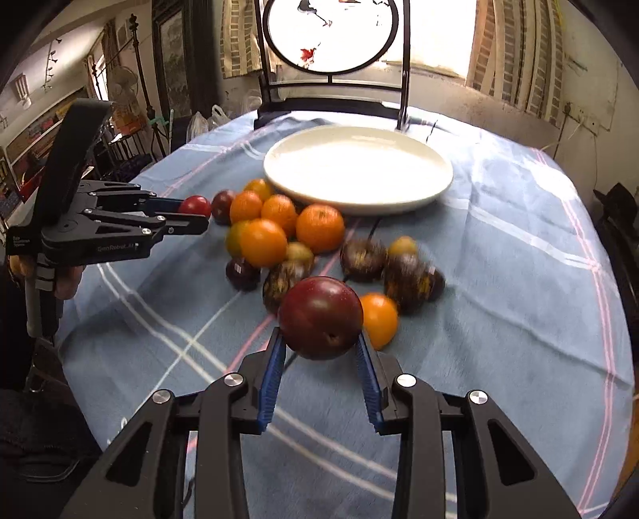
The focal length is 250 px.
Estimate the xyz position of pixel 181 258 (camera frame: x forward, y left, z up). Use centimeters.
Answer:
(23.1, 14.8, 1.4)

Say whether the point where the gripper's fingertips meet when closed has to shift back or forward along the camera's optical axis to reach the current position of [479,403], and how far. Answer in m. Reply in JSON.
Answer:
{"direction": "back", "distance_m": 0.073}

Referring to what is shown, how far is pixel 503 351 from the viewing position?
148 mm

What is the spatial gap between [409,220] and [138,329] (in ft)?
0.963

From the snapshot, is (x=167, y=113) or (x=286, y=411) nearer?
(x=286, y=411)

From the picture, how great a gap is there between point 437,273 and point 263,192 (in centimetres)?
20.0

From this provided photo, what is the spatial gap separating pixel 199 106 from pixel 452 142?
1549 mm

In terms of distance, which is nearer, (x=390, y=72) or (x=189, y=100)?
(x=390, y=72)

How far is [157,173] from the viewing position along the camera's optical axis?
1.298ft

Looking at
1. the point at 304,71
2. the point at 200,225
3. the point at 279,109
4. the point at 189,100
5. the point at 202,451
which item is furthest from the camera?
the point at 189,100

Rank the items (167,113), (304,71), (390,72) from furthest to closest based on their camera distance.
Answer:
(167,113)
(390,72)
(304,71)

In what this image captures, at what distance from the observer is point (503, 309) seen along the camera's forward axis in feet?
0.570

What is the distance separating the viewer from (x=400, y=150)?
0.351 metres

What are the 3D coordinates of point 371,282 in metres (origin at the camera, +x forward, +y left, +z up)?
(0.204, -0.043, -0.009)

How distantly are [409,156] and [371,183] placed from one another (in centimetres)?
10.9

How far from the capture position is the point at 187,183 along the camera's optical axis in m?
0.323

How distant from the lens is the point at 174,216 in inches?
6.67

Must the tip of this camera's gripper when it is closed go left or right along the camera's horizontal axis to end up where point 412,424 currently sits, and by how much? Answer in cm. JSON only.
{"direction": "right", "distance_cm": 2.3}

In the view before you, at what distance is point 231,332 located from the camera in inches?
6.91

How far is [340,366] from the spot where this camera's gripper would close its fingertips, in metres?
0.042

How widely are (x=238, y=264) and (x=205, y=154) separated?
1.198ft

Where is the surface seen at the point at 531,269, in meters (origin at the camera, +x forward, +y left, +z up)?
(0.199, -0.234, 0.002)

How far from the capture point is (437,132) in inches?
18.22

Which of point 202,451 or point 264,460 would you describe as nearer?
point 202,451

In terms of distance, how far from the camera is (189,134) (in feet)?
3.501

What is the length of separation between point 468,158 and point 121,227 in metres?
0.521

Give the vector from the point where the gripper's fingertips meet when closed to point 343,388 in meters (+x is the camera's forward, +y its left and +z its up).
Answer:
(0.018, -0.013, -0.040)
